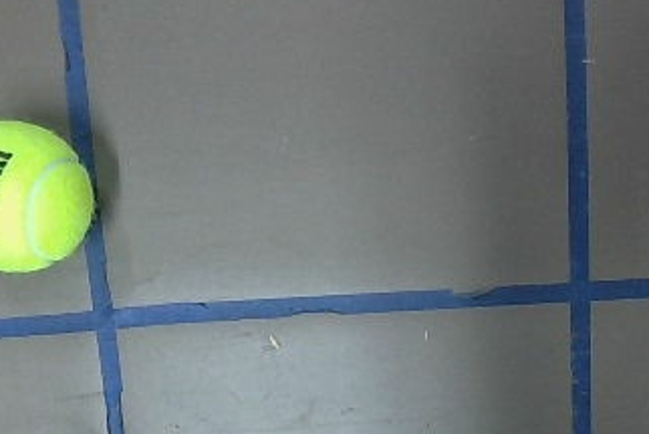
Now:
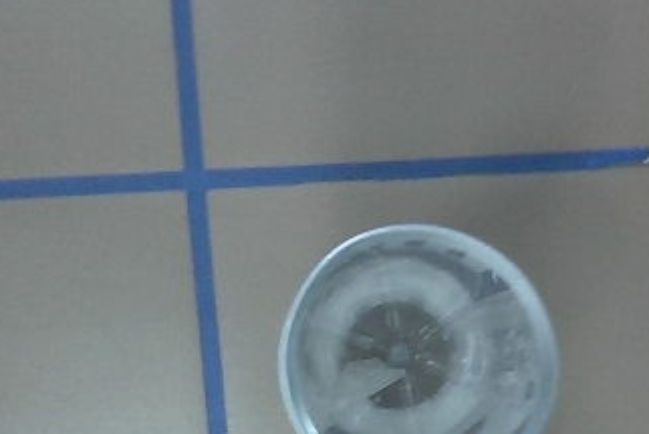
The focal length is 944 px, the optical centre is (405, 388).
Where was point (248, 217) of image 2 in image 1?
out of view
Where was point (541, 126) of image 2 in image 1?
out of view
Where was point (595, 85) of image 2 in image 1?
out of view
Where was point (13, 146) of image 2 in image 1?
out of view
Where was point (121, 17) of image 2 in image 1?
out of view
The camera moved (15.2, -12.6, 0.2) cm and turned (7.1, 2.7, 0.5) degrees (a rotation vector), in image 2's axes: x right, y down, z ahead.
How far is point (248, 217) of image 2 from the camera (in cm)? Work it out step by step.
In image 1: out of view, so can't triangulate
Estimated depth: about 46.4 cm
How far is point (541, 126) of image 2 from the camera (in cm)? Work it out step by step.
In image 1: out of view, so can't triangulate
Estimated depth: about 46.6 cm
